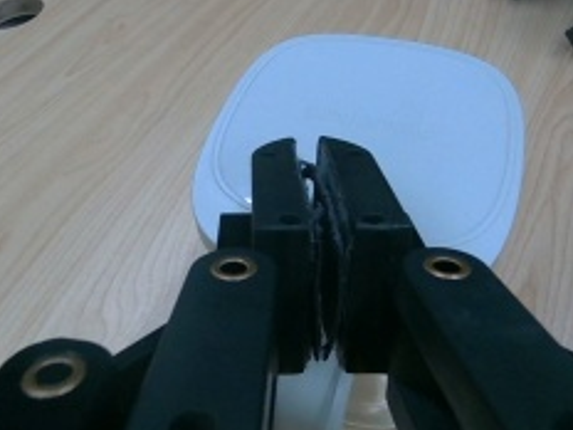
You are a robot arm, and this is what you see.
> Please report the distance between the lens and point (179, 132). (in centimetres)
Maybe 30.8 cm.
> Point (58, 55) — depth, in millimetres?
Depth: 363 mm.
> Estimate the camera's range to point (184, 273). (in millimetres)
Estimated at 248 mm.
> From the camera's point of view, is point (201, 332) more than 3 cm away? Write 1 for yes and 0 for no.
1
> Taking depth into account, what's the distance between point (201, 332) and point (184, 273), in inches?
It's about 7.4 in.
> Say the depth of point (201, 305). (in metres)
I'd say 0.069 m.
